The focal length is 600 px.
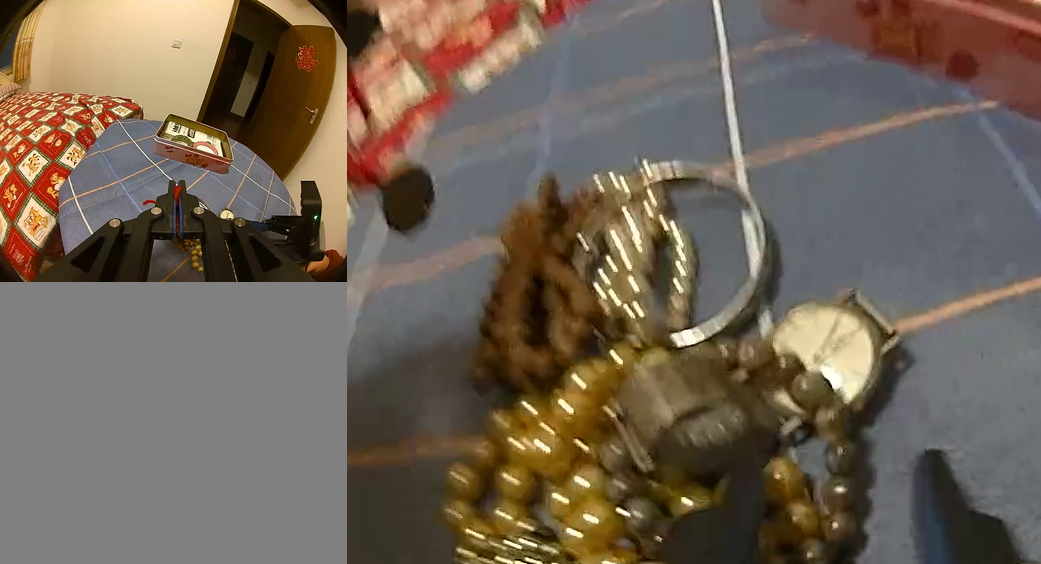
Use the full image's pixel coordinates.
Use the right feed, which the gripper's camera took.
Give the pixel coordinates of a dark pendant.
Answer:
(408, 198)

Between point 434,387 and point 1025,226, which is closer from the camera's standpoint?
point 1025,226

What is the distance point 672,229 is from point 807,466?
0.319 feet

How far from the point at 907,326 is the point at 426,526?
6.10 inches

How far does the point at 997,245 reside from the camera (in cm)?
15.7

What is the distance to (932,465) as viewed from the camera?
0.105 meters

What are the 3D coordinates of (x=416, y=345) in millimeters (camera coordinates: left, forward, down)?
(111, 214, 23)

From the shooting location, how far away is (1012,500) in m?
0.111

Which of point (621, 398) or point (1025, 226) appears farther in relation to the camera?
point (1025, 226)

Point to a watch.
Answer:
(834,350)

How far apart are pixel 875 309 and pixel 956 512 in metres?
0.077

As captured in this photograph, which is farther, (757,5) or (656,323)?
(757,5)

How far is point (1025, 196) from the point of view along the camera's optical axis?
0.166 m

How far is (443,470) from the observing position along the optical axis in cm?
17.1

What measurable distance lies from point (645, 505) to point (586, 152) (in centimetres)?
17.5

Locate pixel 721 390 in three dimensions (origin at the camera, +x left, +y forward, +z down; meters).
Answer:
(-0.006, 0.126, 0.023)

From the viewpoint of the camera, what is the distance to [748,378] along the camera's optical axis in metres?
0.136

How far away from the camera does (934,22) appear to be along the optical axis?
7.89 inches

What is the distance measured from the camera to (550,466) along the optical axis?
146 mm
